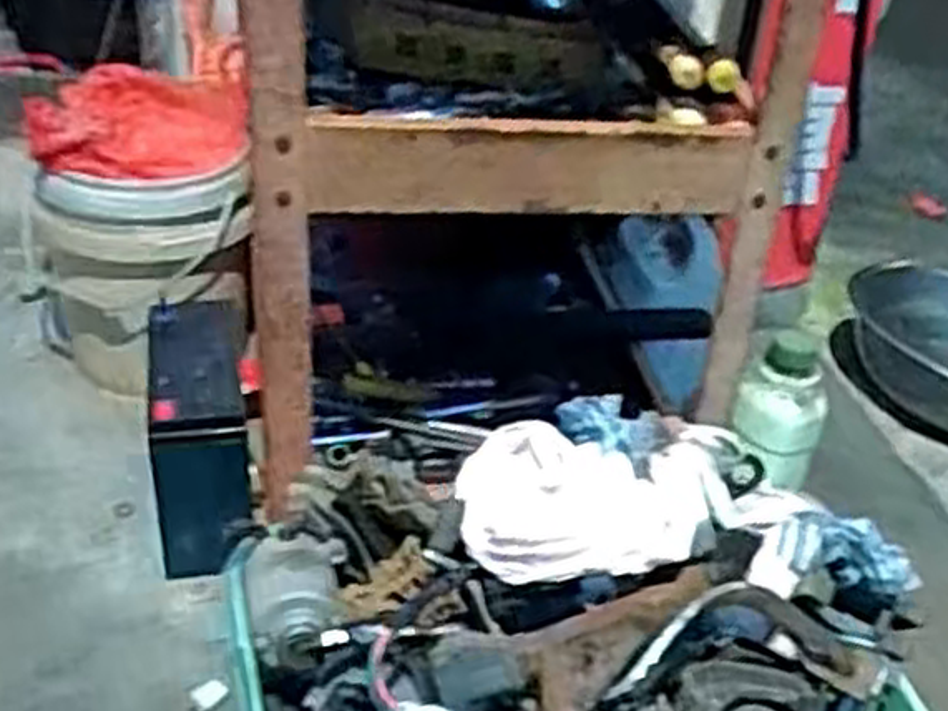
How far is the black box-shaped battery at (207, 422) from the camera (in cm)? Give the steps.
Edges: (191, 299), (207, 578)
Actual size ≈ 24.5 cm
Size in the image = √((207 − 191)² + (578 − 299)²) = 279 px
Focal length ≈ 1210 px
Depth = focal length × actual size ÷ size in the image = 1210 × 24.5 ÷ 279 = 106.3 cm
